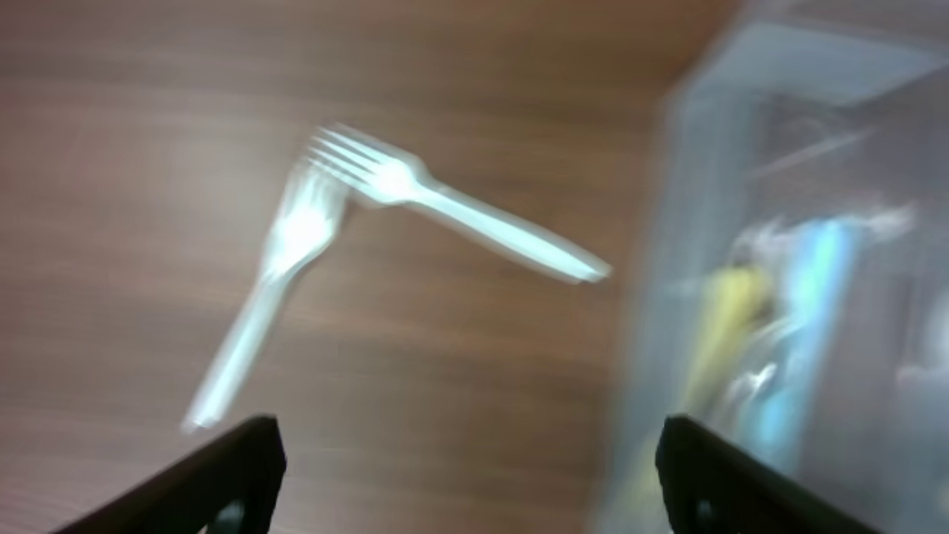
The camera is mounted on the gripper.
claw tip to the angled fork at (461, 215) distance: 20.4 cm.
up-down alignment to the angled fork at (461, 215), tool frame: Down: 2.7 cm.
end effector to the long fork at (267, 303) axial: 17.8 cm.
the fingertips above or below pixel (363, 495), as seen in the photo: Above.
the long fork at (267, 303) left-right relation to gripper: Left.
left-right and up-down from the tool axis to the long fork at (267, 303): Left: 12.4 cm, down: 7.3 cm.
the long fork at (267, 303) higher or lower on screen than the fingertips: Higher.
